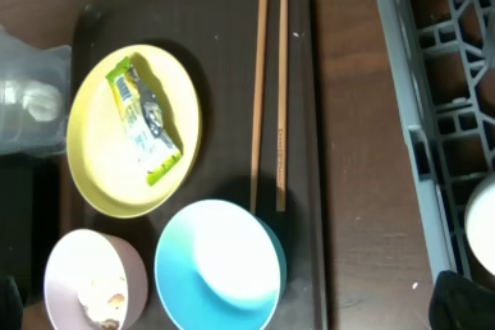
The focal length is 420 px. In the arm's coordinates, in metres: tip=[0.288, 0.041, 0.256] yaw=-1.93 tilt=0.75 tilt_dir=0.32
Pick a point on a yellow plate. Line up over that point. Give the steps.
Yellow plate: at (106, 170)
Spot straight below the gripper: (390, 243)
Gap right in the picture ~ -0.297 m
Gap up in the picture ~ 0.069 m
Picture right, in the arm's axes = (cos(yaw), sin(yaw)) = (cos(-1.93), sin(-1.93)) = (-0.352, -0.936)
Picture up, in the arm's axes = (-sin(yaw), cos(yaw)) = (0.936, -0.352)
Move = gap right * picture right + gap up * picture up = -0.297 * (-0.352, -0.936) + 0.069 * (0.936, -0.352) = (0.169, 0.254) m
New position = tip + move = (0.288, 0.041) + (0.169, 0.254) = (0.457, 0.295) m
Distance to move = sqrt(0.169**2 + 0.254**2) = 0.305 m
Lined up already (within 0.02 m)? 0.305 >= 0.02, so no
